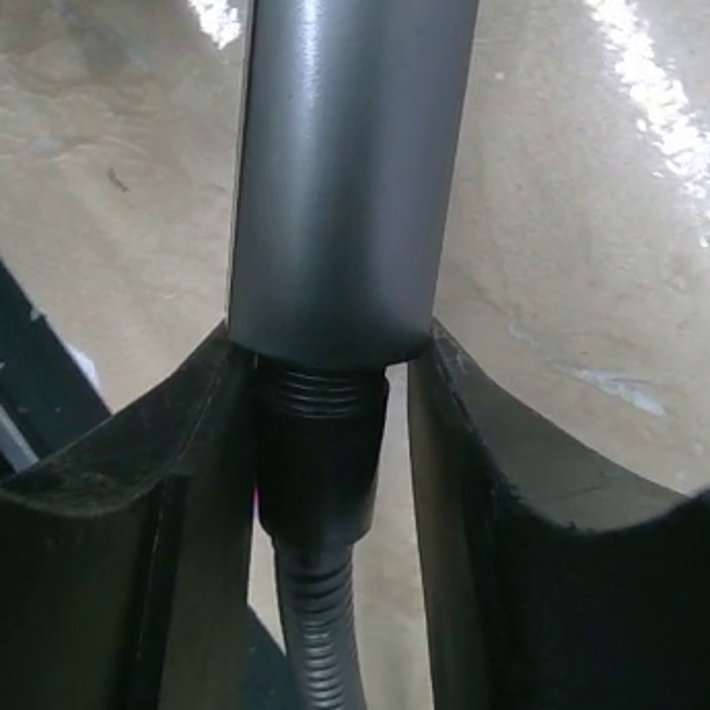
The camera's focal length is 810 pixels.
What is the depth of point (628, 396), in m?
0.195
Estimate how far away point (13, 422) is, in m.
0.226
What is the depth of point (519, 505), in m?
0.066
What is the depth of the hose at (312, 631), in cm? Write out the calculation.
Actual span ≈ 1.1 cm
Edge pixels: (285, 634), (353, 627)
Span in pixels = √((353 - 285)² + (634 - 627)²) = 68 px
Distance from the camera = focal length × actual span / span in pixels = 810 × 1.1 / 68 = 13.1 cm
